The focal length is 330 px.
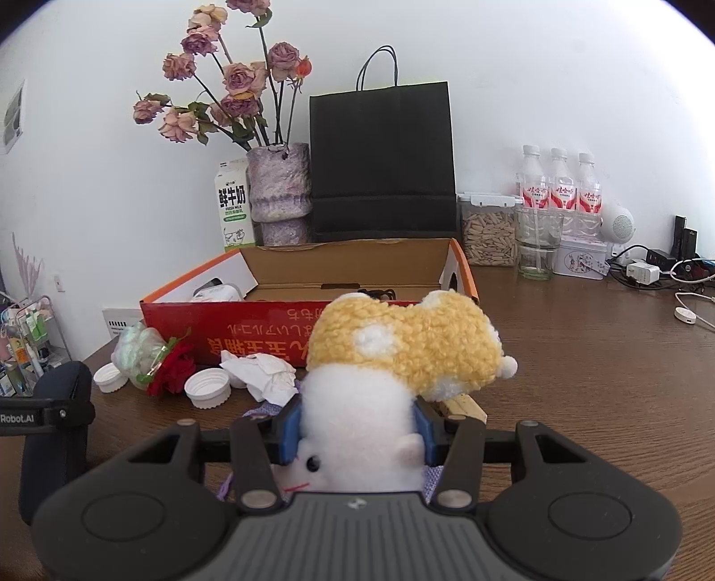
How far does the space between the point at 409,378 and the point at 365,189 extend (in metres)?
0.492

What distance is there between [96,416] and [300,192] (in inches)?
19.65

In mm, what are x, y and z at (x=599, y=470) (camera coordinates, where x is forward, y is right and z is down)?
(54, 54, 33)

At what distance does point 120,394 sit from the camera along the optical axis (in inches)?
10.53

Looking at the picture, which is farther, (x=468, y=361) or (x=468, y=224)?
(x=468, y=224)

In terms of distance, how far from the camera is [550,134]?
1.634 ft

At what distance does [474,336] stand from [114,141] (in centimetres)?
114.9

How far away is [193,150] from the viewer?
683mm

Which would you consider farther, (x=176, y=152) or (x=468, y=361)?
(x=176, y=152)

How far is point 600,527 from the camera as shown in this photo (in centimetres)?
3.8

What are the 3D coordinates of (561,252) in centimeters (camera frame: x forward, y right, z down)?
(47.7, 34.4, -12.0)

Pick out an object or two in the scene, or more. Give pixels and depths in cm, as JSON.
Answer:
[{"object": "yellow-and-white plush toy", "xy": [402, 349], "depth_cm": 11.9}]

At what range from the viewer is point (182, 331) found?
29.4cm

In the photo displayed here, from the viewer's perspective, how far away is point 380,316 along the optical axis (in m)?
0.125

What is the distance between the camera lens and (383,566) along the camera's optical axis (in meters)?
0.040

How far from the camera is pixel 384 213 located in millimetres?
549

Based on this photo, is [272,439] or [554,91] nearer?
[272,439]

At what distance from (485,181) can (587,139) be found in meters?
0.254
